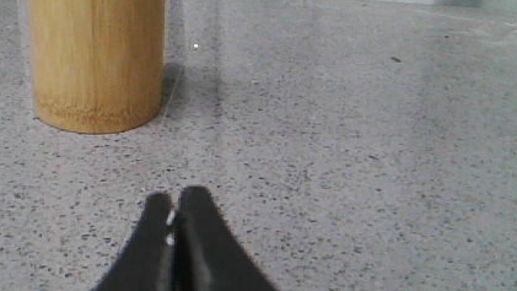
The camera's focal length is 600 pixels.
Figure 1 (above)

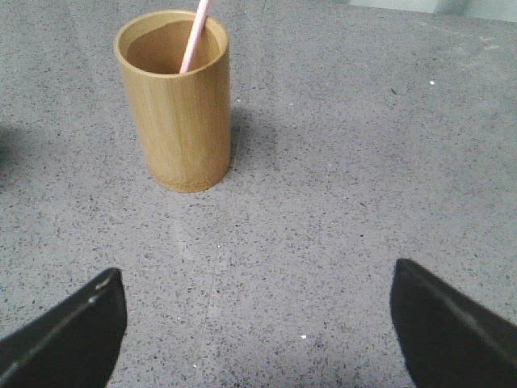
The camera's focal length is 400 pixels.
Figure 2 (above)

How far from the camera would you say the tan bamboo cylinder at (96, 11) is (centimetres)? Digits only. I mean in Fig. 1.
31.8
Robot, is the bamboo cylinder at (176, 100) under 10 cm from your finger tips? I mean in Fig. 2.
no
